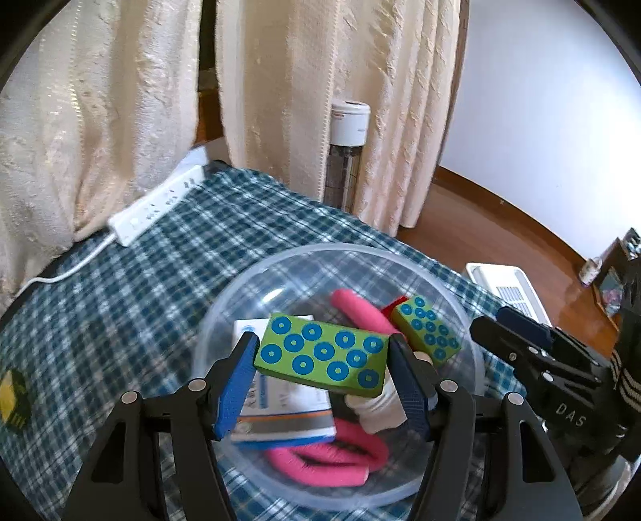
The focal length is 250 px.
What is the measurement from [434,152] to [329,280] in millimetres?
1259

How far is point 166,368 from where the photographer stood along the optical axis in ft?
0.574

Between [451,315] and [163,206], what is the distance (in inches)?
16.27

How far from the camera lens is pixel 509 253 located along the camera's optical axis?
1.541 metres

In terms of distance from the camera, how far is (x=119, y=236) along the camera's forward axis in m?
0.261

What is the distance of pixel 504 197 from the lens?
6.126 feet

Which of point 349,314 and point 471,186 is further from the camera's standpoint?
point 471,186

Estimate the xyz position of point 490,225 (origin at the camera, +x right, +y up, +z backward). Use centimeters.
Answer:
(148.6, 40.8, -177.5)

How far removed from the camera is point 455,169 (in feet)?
6.850

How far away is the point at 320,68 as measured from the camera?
0.328 meters

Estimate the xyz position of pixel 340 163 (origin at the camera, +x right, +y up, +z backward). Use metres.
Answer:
(0.047, 0.267, -0.568)

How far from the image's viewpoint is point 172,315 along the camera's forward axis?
21.2cm

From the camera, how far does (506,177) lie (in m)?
1.743

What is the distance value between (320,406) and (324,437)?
0.067 feet

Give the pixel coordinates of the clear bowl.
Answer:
(461, 333)

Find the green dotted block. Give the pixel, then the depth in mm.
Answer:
(323, 357), 106 mm

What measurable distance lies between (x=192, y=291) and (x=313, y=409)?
0.578 ft

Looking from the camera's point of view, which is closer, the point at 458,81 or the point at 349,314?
the point at 349,314

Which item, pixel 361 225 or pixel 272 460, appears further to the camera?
pixel 361 225
